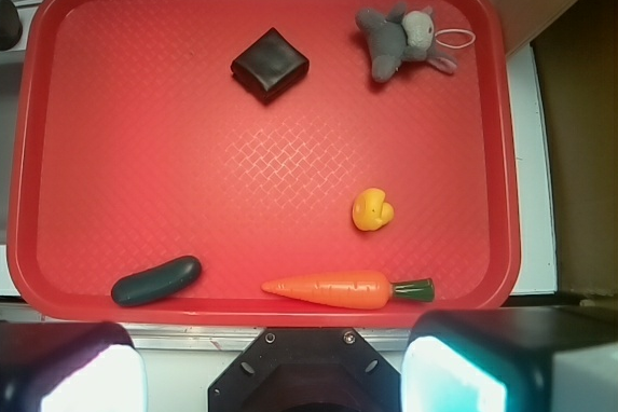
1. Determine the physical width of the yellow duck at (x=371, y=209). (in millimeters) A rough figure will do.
30 millimetres
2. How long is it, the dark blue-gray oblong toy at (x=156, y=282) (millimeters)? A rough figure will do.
70 millimetres
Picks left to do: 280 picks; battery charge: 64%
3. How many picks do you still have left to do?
280 picks
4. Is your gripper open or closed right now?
My gripper is open.
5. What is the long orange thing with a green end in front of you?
A toy carrot
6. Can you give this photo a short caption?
Small toys scattered on a tray
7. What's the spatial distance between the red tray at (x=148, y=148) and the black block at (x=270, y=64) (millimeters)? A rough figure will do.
121 millimetres
